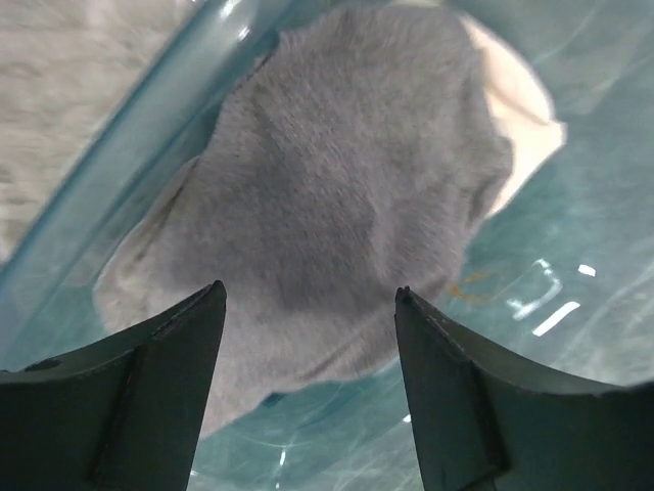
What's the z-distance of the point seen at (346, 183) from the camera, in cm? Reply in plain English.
Approximately 15.3 cm.

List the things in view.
A gray cloth, a cream-colored item, a translucent teal container, a pale surface and two dark gripper fingers.

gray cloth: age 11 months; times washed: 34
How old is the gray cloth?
11 months

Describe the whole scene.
A gripper's two dark fingers reach in from the bottom of the view toward a crumpled gray cloth. The cloth lies in a shiny, translucent teal container, with something cream-colored partly under it. A pale, mottled surface is visible outside the container at the upper left.

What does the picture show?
A crumpled gray cloth lies in a translucent teal container, with two dark gripper fingers in the foreground.

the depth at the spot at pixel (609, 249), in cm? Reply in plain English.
The depth is 22.6 cm.

